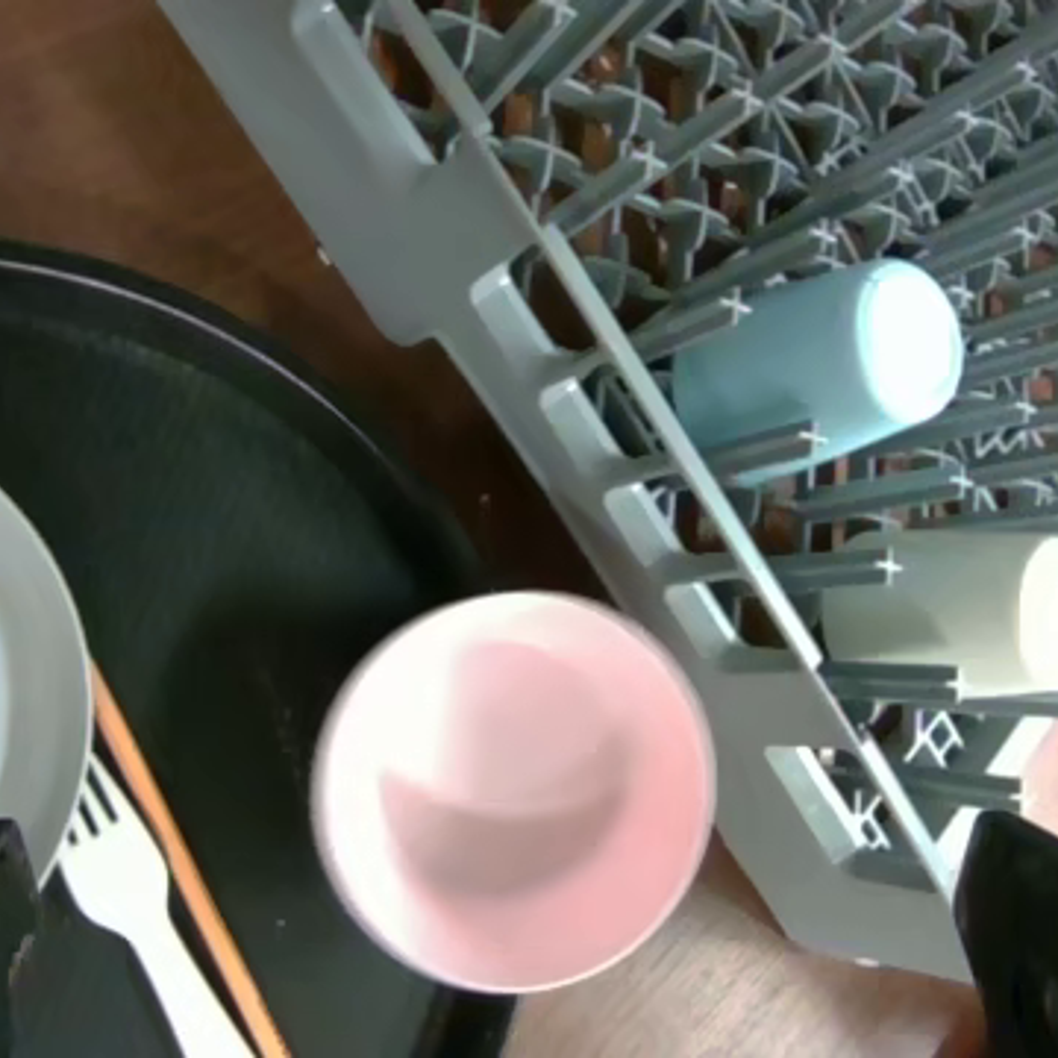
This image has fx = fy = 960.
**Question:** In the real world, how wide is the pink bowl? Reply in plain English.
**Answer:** About 12.1 centimeters.

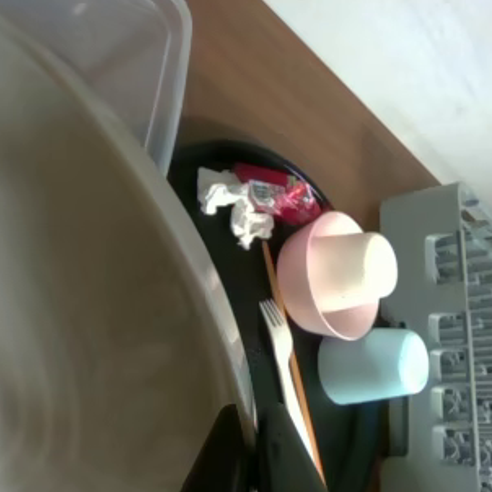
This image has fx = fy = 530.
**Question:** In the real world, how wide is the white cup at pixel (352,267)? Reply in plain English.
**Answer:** About 7.7 centimeters.

